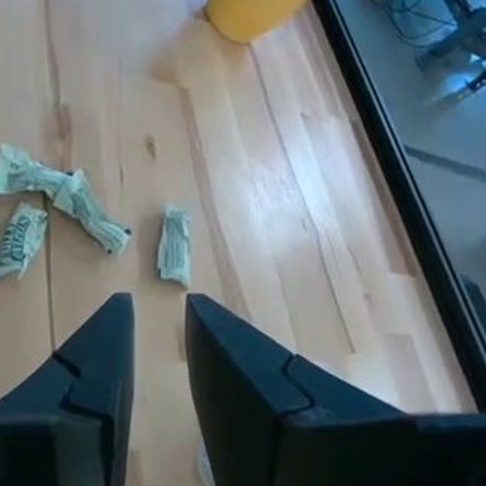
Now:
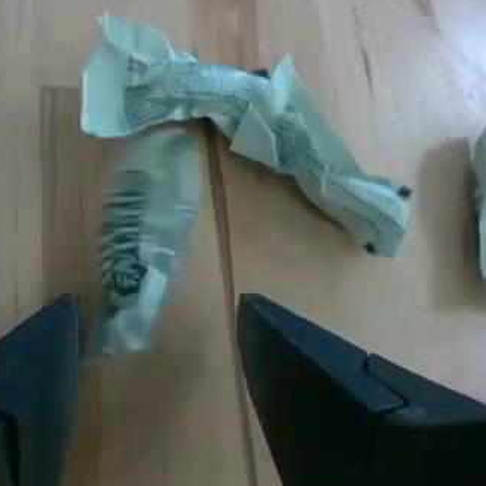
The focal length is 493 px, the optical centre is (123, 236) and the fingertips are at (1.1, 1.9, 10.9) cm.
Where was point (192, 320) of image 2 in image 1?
[32, 273]
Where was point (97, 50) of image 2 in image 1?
out of view
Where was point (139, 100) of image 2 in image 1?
[14, 180]
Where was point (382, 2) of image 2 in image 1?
[132, 148]
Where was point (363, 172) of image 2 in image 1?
[109, 220]
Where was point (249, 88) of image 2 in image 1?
[62, 179]
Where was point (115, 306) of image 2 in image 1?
[5, 263]
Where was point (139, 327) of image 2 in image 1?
[18, 273]
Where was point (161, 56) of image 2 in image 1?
[25, 163]
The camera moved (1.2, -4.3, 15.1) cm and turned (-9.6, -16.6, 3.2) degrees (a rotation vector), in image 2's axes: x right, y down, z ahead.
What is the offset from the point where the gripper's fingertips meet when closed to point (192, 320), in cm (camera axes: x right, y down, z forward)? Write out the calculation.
Same point in image 1: (32, 273)
Lens distortion: small
Without the rotation = (32, 273) rotated by (9.6, 16.6, -3.2) degrees = (176, 191)
Parallax in y = 191 - 320 = -129 px
Pixels from centre = 191 - 236 = -45 px
Depth = (focal length * move down - pixels from centre * move ahead) / parallax = (493 * (-4.3) - (-45) * 15.1) / (-129) = (-2119.9 - (-679.5)) / (-129) = -1440.4 / (-129) = 11.2 cm
Right of the camera = (x - centre x) * depth / focal length = (192 - 123) * 11.2 / 493 = 1.6 cm
Down from the camera = (y - centre y) * depth / focal length = (320 - 236) * 11.2 / 493 = 1.9 cm
From the fingertips = (right, down, depth) - fingertips = (1.6, 1.9, 11.2) - (1.1, 1.9, 10.9) = (0.5, 0.0, 0.3) cm
Between the fingers? yes
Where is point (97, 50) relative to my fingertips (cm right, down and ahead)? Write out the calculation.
Same point in image 1: out of view, so can't triangulate
Depth by eye ~ 11.2 cm
Right of the camera = (x - centre x) * depth / focal length = (97 - 123) * 11.2 / 493 = -0.6 cm
Down from the camera = (y - centre y) * depth / focal length = (50 - 236) * 11.2 / 493 = -4.2 cm
From the fingertips = (right, down, depth) - fingertips = (-0.6, -4.2, 11.2) - (1.1, 1.9, 10.9) = (-1.7, -6.1, 0.3) cm
Between the fingers? no
